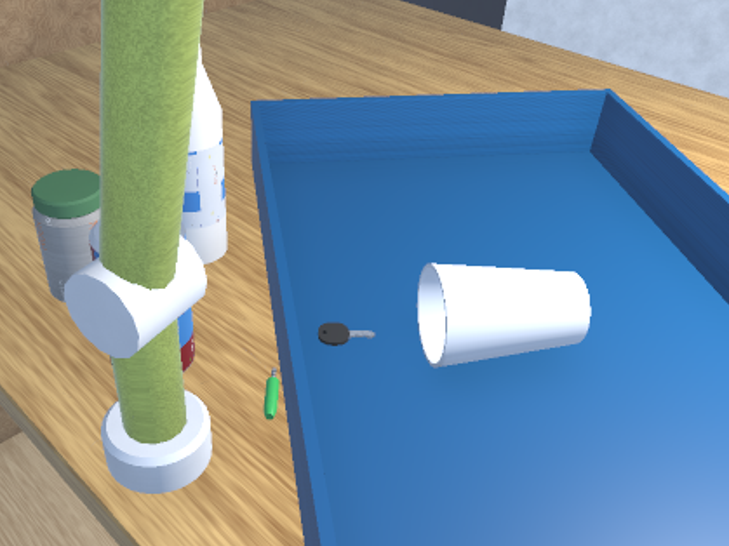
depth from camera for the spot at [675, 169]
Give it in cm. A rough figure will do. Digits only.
75
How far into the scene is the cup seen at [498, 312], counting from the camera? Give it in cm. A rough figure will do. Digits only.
55
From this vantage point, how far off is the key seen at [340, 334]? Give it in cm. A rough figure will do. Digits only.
61
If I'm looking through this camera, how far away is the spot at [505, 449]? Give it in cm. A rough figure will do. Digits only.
53
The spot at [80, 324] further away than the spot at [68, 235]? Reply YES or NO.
NO
